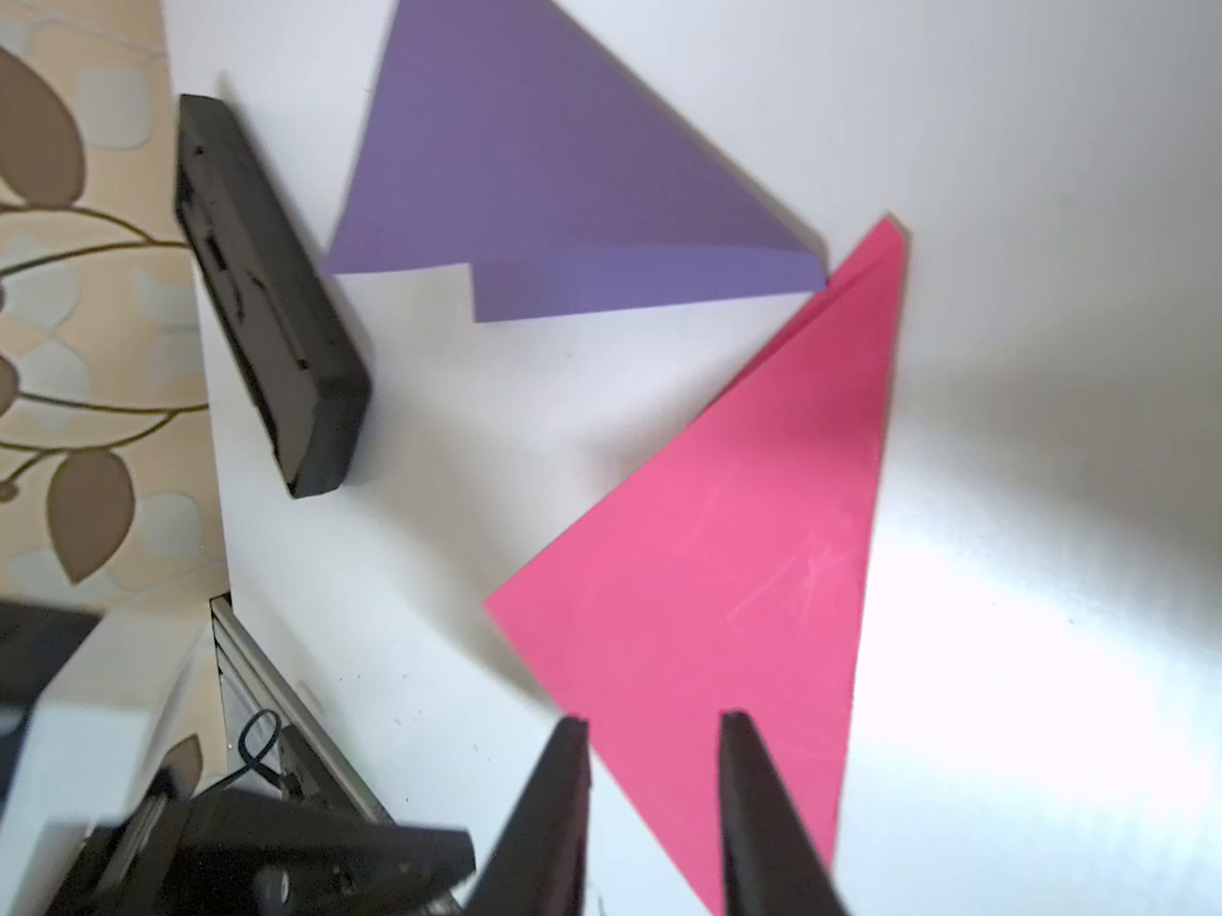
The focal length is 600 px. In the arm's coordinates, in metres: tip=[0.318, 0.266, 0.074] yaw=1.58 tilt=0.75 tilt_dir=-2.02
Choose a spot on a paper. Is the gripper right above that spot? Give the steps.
Paper: pixel (528, 167)
Spot straight below the gripper: (829, 600)
Offset right in the picture ~ -0.104 m
Offset up in the picture ~ 0.107 m
Picture right, in the arm's axes = (cos(yaw), sin(yaw)) = (cos(1.58), sin(1.58)) = (-0.009, 1.000)
Picture up, in the arm's axes = (-sin(yaw), cos(yaw)) = (-1.000, -0.009)
Move = offset right * picture right + offset up * picture up = -0.104 * (-0.009, 1.000) + 0.107 * (-1.000, -0.009) = (-0.106, -0.105) m
Goal = tip + move = (0.318, 0.266) + (-0.106, -0.105) = (0.212, 0.161) m
Distance to move = sqrt((-0.106)**2 + (-0.105)**2) = 0.149 m
Lined up (within 0.02 m)? 0.149 >= 0.02, so no
